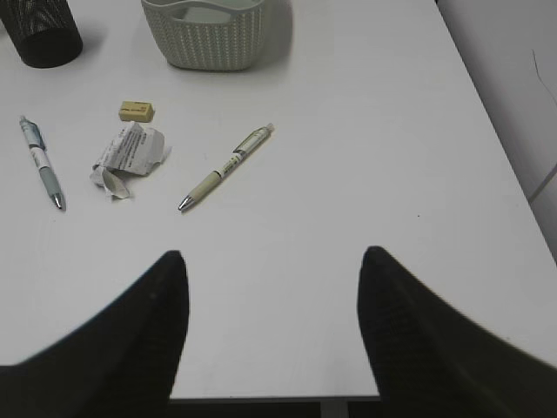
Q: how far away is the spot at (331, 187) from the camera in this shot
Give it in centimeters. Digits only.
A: 42.7
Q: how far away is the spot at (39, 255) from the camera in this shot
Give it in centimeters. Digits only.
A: 37.3
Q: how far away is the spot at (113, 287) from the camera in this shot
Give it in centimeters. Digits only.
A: 35.7
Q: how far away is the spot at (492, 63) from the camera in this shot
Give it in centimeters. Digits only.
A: 52.8
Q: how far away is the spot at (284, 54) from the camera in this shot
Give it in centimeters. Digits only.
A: 56.2
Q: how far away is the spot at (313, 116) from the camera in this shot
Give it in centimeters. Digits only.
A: 49.1
